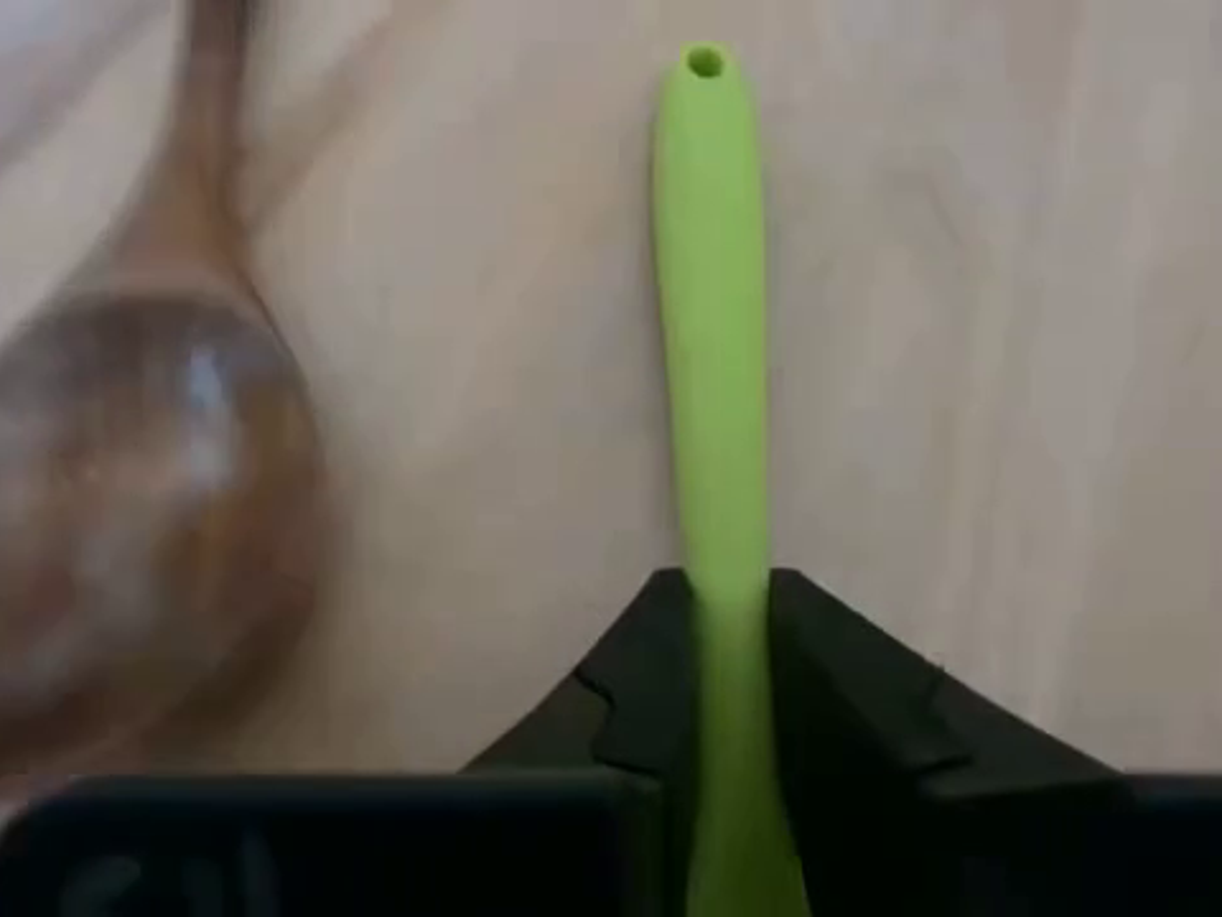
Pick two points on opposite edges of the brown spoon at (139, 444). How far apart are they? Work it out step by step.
Physical size ~ 5.2 cm
Endpoints: (0, 351), (326, 570)
Size in pixels = sqrt((326 - 0)**2 + (570 - 351)**2) = 393 px
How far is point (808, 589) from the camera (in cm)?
9.8
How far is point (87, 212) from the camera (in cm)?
12.3
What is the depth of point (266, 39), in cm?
14.1
